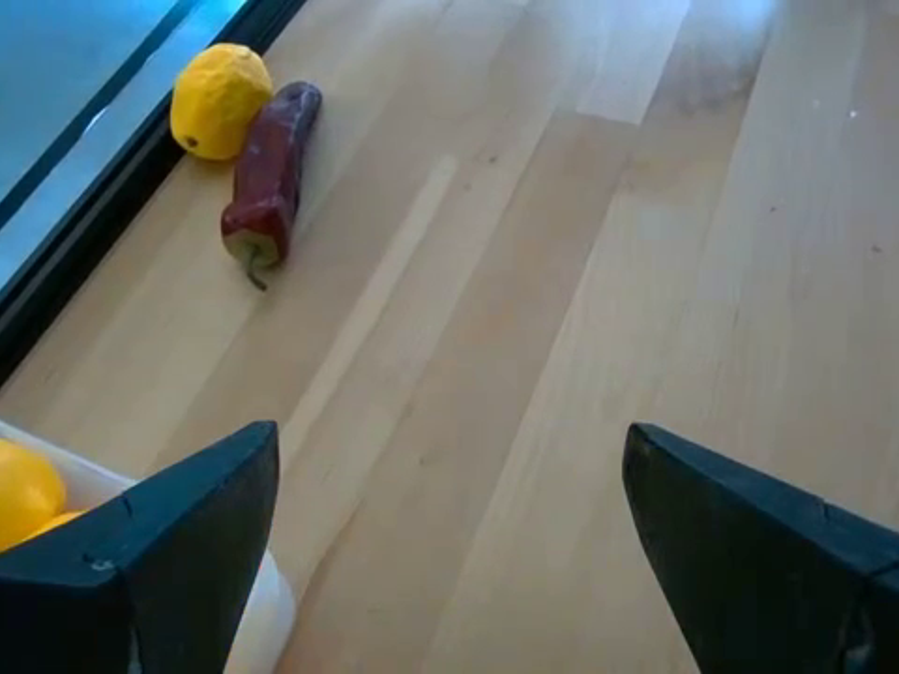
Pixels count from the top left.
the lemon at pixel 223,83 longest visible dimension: 0.06 m
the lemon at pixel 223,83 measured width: 0.04 m
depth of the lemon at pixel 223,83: 0.32 m
